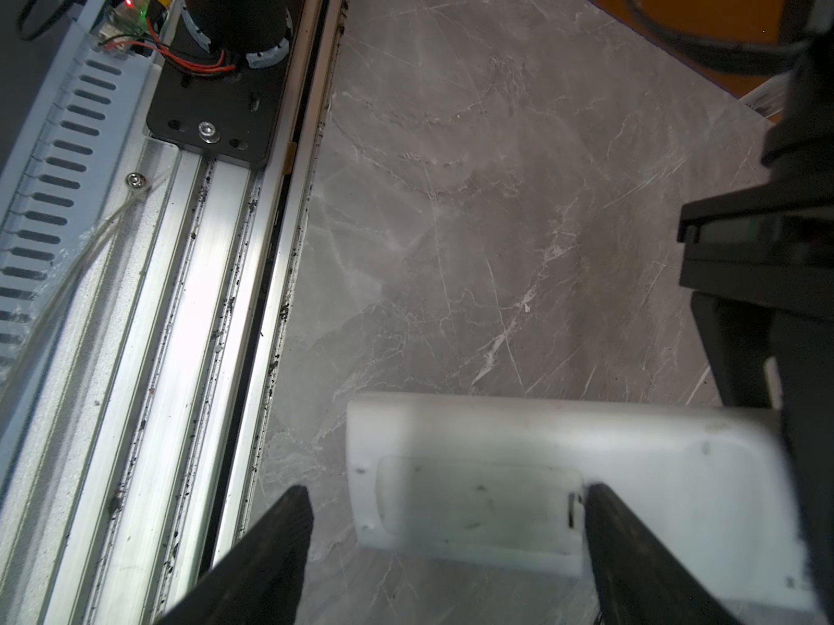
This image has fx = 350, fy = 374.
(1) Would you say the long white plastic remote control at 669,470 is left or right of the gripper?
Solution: Confirmed: right.
